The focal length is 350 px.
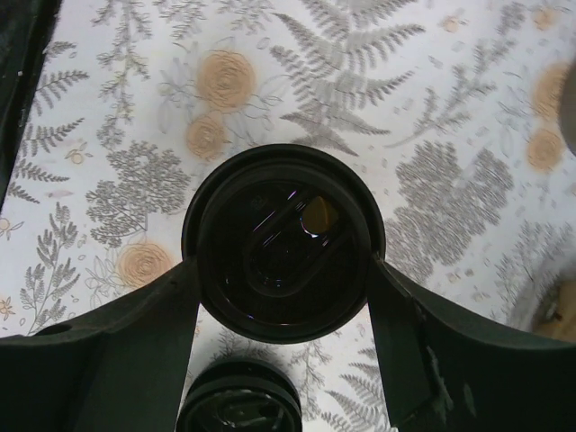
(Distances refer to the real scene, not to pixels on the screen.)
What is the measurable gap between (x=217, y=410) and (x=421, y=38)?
307mm

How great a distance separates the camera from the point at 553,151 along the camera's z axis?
26.1 centimetres

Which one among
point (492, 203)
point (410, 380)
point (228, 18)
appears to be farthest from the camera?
point (492, 203)

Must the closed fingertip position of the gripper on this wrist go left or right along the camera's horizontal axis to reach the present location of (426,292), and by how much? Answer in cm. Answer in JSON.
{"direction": "right", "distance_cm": 4.2}

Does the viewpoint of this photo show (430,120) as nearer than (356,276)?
No

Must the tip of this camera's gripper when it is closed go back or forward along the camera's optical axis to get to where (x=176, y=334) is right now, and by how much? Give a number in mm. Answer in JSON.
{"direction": "back", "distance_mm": 36}

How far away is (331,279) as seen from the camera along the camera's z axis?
15.4 cm

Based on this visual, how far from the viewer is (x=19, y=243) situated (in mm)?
254

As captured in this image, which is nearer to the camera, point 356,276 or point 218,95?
point 356,276

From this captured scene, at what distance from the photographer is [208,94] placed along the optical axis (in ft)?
0.793

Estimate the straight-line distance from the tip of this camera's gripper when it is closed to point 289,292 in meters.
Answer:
0.013

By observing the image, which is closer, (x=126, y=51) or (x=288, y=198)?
(x=288, y=198)

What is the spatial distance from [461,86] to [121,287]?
11.34 inches

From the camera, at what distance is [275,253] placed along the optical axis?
0.154 m

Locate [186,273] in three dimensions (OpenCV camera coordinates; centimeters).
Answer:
(-3.6, 1.9, 12.4)

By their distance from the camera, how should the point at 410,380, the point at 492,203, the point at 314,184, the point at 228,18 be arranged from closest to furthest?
the point at 410,380, the point at 314,184, the point at 228,18, the point at 492,203

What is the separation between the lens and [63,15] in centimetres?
22.8

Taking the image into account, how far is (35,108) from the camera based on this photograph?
0.238m

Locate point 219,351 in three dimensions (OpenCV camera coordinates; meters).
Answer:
(-0.055, 0.104, 0.278)

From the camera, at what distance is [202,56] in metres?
0.237

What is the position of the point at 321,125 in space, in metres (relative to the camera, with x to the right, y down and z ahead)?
(0.024, -0.067, 0.250)

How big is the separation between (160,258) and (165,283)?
0.161 meters

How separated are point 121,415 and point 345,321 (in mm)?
100

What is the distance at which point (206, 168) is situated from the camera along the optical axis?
25.1 centimetres

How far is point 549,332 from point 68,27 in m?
0.410

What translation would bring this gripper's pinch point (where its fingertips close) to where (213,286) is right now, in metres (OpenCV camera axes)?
(-0.031, 0.010, 0.004)

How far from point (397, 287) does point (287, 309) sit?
2.42 inches
